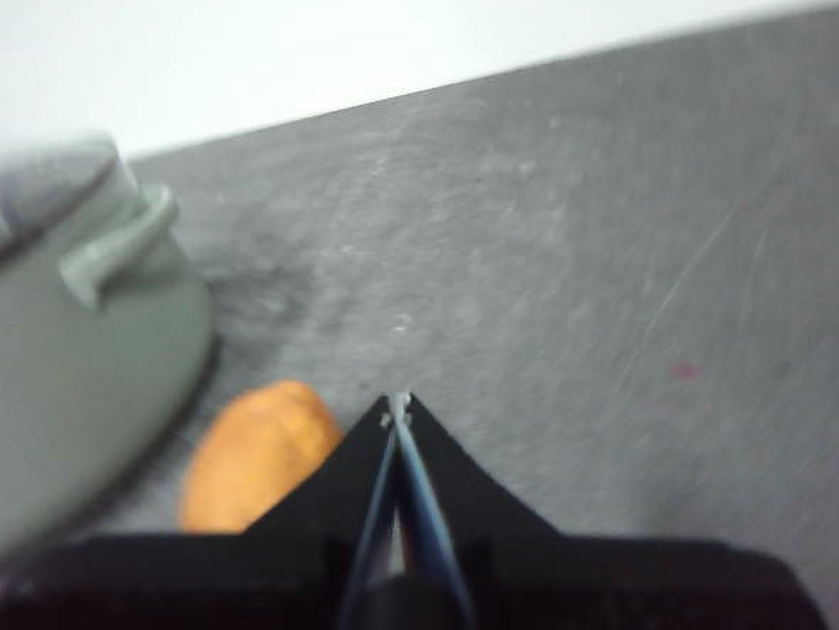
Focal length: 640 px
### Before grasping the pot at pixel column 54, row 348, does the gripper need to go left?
yes

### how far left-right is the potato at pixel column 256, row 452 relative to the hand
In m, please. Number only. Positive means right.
-0.05

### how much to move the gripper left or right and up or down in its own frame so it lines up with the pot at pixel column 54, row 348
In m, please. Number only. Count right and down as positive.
[-0.16, 0.06]

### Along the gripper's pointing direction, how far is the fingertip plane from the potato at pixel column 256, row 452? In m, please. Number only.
0.10

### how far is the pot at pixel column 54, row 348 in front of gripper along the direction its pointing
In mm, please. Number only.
147

